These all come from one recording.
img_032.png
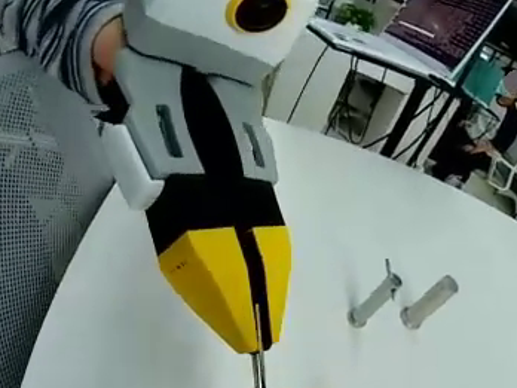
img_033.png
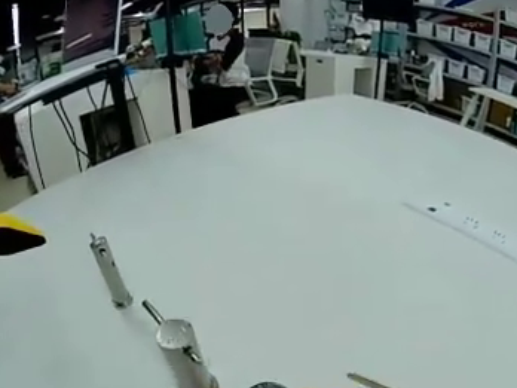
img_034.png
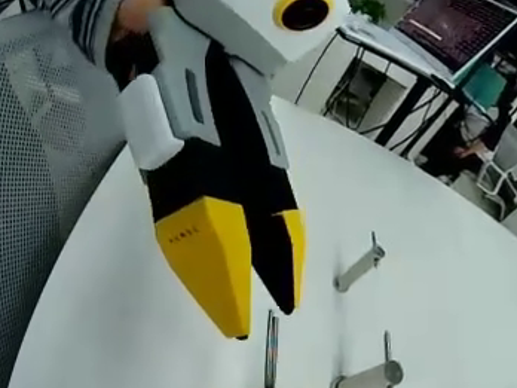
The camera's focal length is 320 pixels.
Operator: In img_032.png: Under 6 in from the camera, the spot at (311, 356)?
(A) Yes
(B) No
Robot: (B) No
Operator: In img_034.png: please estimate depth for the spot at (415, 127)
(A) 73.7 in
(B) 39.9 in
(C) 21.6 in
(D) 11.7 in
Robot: (A) 73.7 in
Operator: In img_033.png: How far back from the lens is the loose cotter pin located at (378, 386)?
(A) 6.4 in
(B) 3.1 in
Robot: (A) 6.4 in
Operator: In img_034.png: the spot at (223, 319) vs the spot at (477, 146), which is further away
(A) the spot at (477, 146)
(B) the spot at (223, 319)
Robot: (A) the spot at (477, 146)
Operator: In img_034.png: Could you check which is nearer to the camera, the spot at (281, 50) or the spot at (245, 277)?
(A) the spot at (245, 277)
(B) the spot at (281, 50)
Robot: (A) the spot at (245, 277)
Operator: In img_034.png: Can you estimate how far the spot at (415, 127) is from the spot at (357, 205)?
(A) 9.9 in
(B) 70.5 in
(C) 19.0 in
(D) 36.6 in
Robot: (B) 70.5 in
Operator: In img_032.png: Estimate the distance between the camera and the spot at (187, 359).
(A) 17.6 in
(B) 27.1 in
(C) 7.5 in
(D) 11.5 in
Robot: (C) 7.5 in
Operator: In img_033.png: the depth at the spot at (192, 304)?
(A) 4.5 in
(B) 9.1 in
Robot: (B) 9.1 in
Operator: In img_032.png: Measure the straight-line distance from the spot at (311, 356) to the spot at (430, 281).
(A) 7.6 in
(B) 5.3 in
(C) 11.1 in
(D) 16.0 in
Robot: (A) 7.6 in
